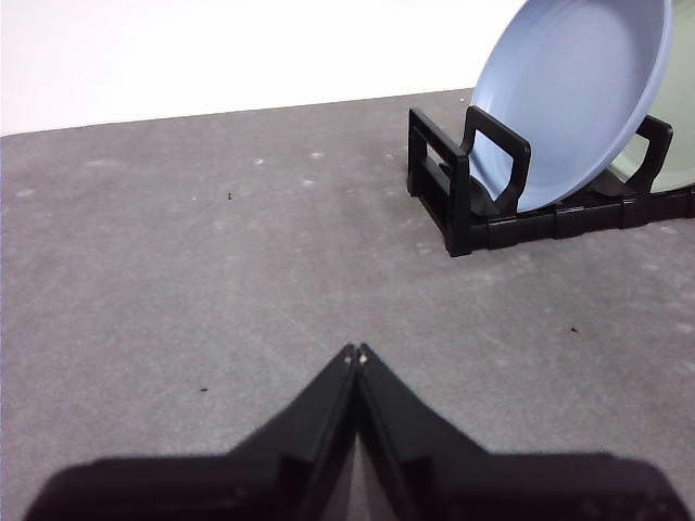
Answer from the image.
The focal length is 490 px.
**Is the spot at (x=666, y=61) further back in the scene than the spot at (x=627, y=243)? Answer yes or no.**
no

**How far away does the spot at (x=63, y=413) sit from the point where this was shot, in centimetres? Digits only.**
26

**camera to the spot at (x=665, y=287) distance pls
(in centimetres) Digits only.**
33

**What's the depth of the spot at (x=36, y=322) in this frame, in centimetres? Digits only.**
33

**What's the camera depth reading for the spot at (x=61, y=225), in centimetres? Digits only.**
44

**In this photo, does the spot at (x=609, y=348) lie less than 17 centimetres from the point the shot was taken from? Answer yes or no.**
no

